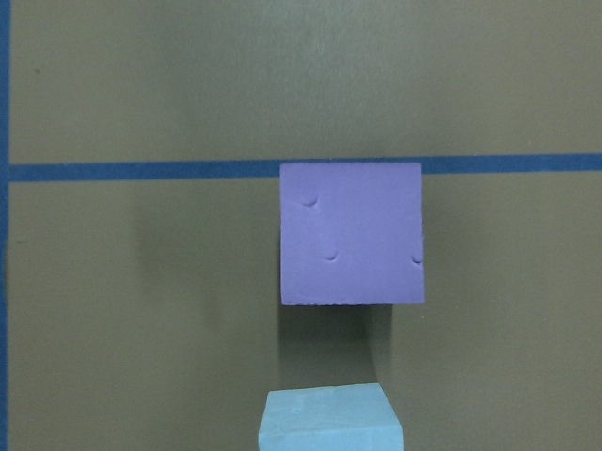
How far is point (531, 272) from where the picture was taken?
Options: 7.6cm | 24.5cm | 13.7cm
24.5cm
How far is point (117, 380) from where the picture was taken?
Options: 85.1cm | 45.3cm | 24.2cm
24.2cm
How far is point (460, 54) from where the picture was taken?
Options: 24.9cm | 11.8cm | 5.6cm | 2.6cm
24.9cm
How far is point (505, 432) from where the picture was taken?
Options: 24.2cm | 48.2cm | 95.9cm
24.2cm
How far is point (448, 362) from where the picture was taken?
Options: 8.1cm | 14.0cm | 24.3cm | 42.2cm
24.3cm
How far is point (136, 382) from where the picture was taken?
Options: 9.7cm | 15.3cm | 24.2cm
24.2cm
